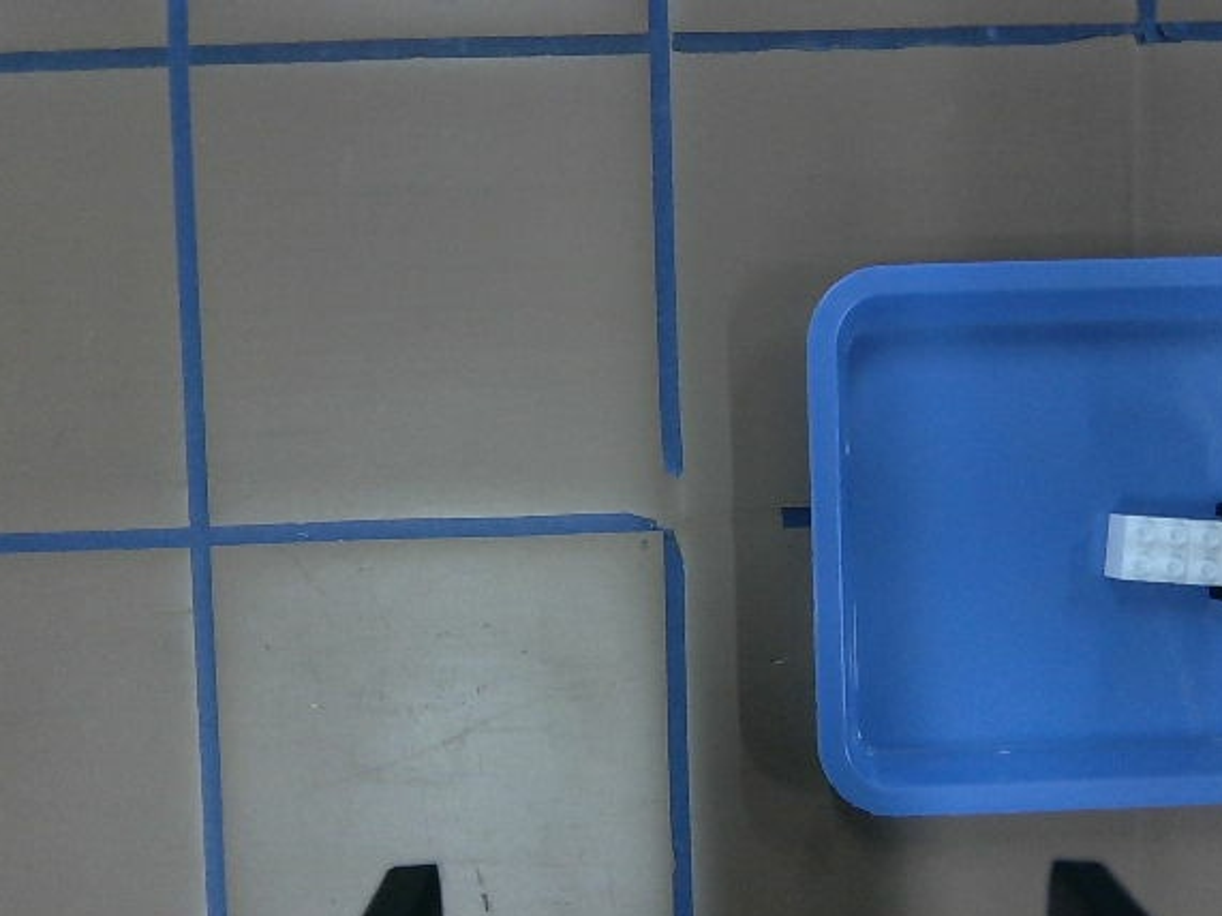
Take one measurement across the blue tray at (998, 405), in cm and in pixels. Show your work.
Physical size: about 26.2 cm
Edge pixels: (1078, 261), (1093, 804)
Apparent size = sqrt((1093 - 1078)^2 + (804 - 261)^2) = 543 px
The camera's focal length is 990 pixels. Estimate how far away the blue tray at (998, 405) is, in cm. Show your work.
Distance = focal length * physical size / apparent size = 990 * 26.2 / 543 = 47.8 cm
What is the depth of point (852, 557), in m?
0.507
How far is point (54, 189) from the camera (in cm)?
49.8
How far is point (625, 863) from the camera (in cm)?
51.4
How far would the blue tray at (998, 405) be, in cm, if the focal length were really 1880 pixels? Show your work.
Distance = focal length * physical size / apparent size = 1880 * 26.2 / 543 = 90.7 cm
